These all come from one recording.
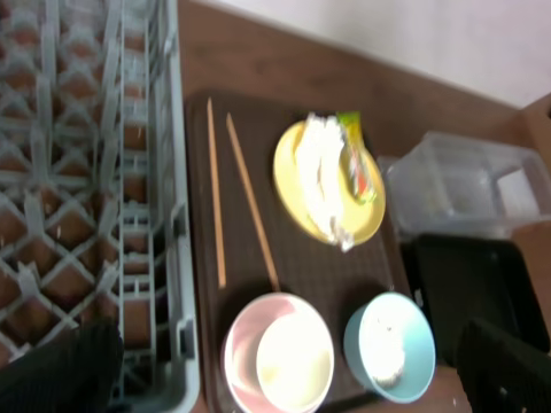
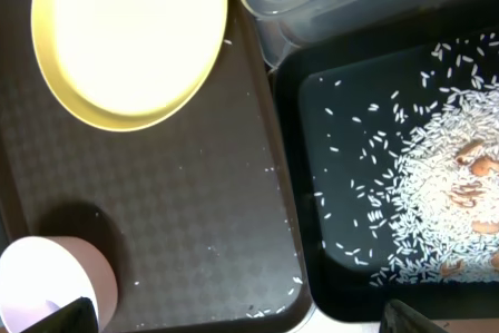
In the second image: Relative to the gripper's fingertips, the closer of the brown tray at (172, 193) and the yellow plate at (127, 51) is the brown tray.
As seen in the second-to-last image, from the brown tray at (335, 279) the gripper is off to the left.
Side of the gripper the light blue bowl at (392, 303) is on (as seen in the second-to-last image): right
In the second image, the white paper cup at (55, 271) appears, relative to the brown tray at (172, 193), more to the left.
